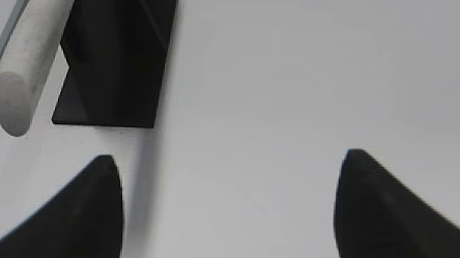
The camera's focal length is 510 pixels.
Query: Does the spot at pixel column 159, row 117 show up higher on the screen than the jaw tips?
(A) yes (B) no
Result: (A) yes
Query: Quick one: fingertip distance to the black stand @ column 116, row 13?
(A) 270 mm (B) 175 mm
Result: (A) 270 mm
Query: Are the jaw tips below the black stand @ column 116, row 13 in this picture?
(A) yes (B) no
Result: (A) yes
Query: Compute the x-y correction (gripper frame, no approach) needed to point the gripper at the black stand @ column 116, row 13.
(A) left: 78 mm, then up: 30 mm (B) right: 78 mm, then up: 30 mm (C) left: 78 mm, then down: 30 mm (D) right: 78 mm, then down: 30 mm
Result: (C) left: 78 mm, then down: 30 mm
